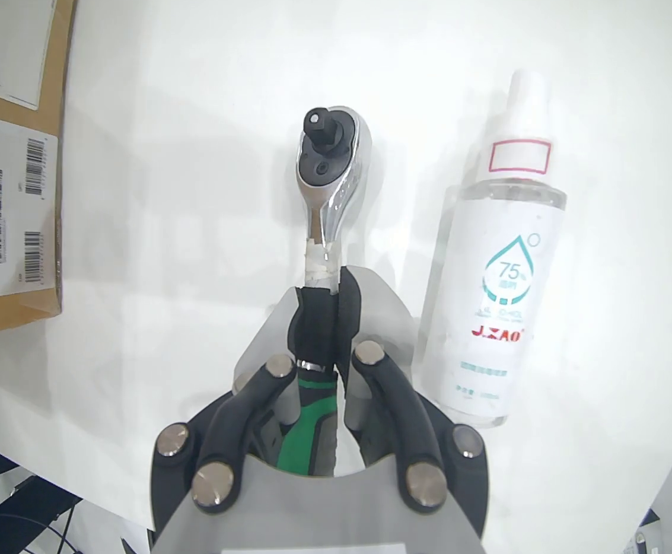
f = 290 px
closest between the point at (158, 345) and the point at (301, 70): the point at (301, 70)
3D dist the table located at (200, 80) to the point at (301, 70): 57mm
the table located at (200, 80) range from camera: 146mm
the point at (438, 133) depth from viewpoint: 131mm
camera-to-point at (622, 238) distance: 124mm
